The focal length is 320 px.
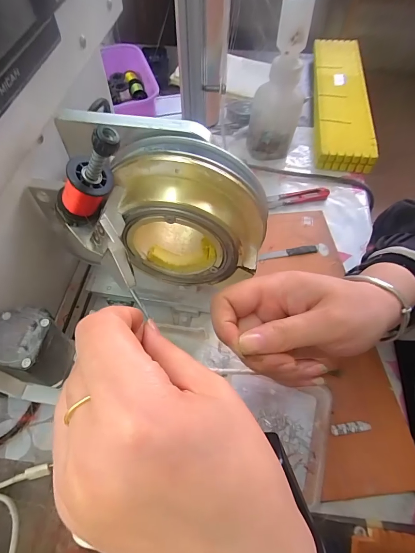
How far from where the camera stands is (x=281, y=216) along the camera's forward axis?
1.425ft

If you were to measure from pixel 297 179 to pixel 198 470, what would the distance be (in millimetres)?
447

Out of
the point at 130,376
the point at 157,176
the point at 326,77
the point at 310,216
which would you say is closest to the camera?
the point at 130,376

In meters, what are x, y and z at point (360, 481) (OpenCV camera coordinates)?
(0.132, 0.178, 0.274)

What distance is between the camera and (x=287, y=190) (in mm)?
463

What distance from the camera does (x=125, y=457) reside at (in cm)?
9.4

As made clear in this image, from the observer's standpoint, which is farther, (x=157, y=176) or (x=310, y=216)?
(x=310, y=216)

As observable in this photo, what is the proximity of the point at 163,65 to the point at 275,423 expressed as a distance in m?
0.679

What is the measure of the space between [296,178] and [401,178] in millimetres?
2115

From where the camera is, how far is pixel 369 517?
26.3 cm

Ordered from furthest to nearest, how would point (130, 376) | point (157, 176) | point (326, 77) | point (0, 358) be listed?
point (326, 77), point (0, 358), point (157, 176), point (130, 376)

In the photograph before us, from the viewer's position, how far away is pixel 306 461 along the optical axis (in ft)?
0.917

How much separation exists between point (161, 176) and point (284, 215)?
0.274 metres

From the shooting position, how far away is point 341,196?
1.495 feet

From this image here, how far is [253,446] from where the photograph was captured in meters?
0.121

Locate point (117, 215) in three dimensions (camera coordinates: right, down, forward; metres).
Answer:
(-0.057, -0.038, 0.200)

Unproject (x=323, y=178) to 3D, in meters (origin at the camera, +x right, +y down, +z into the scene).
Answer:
(0.169, -0.142, 0.473)

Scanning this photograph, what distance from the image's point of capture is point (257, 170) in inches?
18.67

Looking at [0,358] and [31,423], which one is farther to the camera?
[31,423]

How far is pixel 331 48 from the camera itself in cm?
62.8

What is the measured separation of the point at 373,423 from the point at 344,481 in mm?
58

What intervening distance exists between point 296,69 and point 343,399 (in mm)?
391
